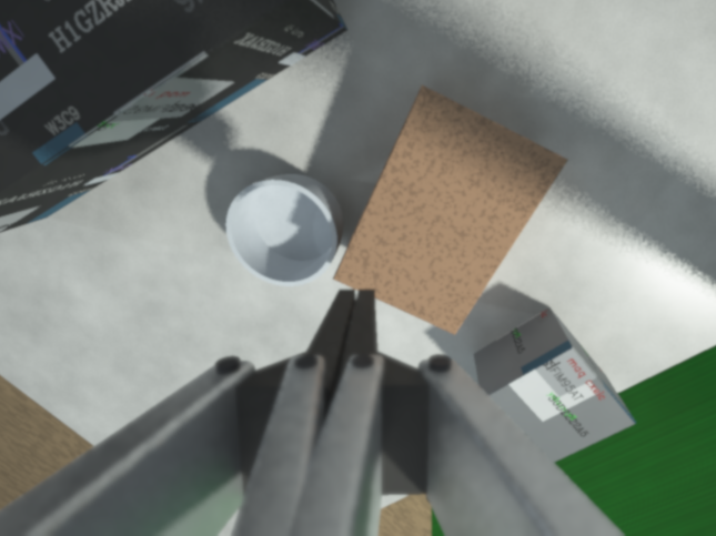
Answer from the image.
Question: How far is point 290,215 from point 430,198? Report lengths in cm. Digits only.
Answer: 9.5

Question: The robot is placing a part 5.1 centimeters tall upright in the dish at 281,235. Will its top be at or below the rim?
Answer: No

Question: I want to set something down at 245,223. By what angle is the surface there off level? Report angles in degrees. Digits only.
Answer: 85

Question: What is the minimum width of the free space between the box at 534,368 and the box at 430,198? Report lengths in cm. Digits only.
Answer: 4.4

